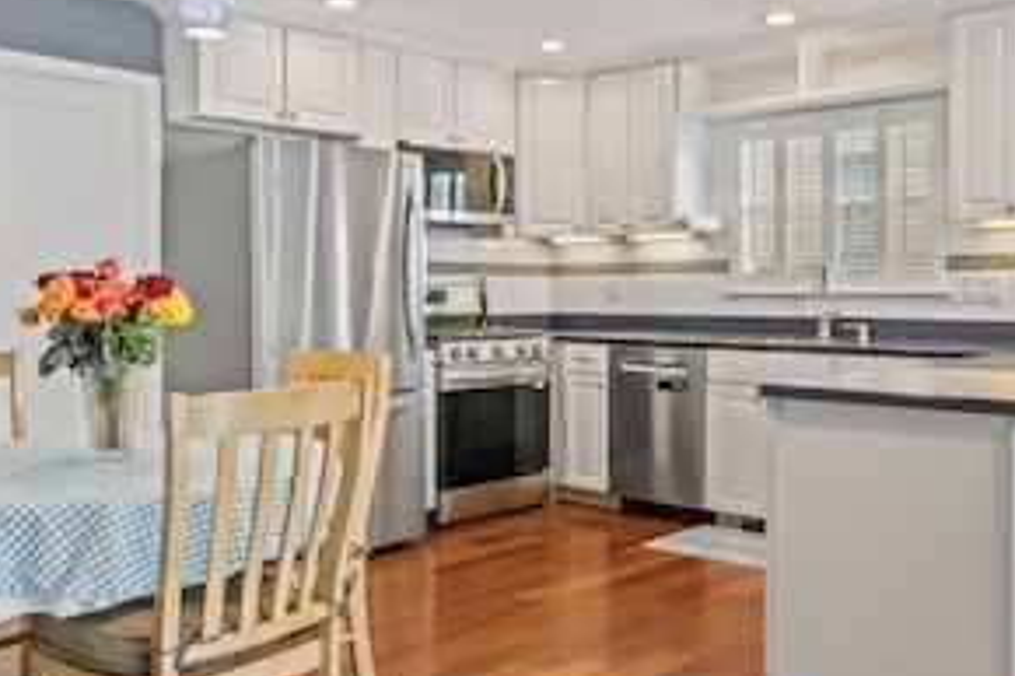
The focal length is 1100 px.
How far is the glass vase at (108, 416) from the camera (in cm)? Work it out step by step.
Endpoints: (112, 367), (112, 454)
True span ≈ 20.2 cm
Span in pixels = 454 - 367 = 87 px
Depth = focal length * true span / span in pixels = 1100 * 20.2 / 87 = 255.4 cm
